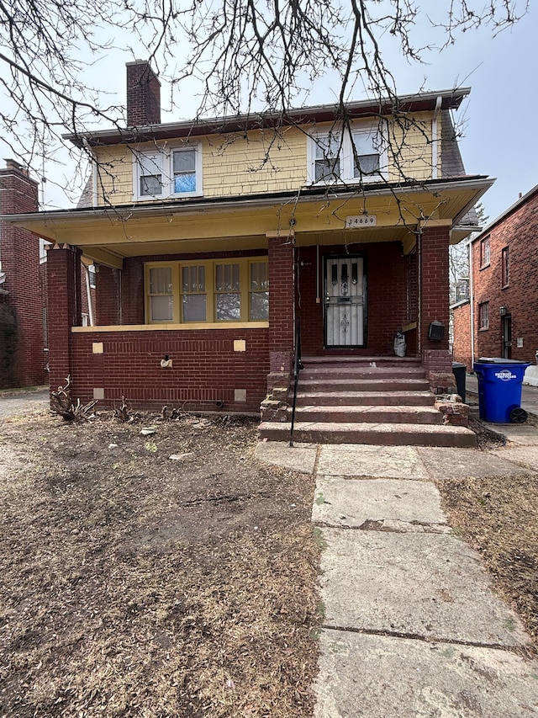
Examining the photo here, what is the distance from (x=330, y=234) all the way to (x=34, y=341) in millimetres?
11681

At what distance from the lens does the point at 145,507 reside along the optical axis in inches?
127

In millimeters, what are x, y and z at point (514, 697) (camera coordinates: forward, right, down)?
(1441, 930, 1278)

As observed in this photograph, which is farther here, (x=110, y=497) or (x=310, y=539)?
(x=110, y=497)

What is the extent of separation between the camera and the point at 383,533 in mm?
2754

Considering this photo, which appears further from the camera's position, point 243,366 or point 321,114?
point 321,114

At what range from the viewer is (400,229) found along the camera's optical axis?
7.43 metres

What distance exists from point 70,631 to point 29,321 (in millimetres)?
14346

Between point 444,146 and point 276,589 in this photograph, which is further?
point 444,146

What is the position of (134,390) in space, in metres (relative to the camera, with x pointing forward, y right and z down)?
(7.66, -2.71, 0.63)

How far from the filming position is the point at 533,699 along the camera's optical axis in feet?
4.70

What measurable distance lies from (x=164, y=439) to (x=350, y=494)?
3133 mm

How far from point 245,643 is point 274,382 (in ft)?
15.3

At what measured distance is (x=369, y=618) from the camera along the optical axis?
1.89 metres

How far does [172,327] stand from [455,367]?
5.52m

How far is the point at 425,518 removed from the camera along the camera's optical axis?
2.97m

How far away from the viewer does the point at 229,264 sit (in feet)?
30.0

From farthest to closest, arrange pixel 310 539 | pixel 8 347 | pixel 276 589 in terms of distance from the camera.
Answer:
pixel 8 347, pixel 310 539, pixel 276 589

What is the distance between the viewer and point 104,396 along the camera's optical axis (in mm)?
7777

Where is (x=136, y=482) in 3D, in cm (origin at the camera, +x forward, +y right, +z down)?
(388, -135, 126)

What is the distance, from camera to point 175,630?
1.79 m

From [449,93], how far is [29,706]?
35.1 ft

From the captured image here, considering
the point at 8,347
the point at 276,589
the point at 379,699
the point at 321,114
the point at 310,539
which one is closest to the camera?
the point at 379,699
